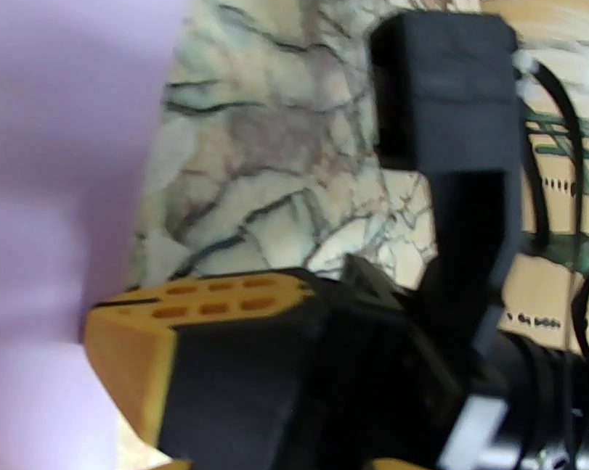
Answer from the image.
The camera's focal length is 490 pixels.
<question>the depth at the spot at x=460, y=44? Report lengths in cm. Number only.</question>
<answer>10.6</answer>
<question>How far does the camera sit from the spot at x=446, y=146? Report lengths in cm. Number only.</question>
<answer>11.0</answer>
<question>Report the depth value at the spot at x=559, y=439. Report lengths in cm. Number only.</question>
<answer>12.0</answer>
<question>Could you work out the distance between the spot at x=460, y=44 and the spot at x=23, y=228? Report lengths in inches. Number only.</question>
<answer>4.8</answer>
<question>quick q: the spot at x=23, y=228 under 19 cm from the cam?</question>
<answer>yep</answer>
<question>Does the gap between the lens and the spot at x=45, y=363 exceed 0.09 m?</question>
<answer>yep</answer>
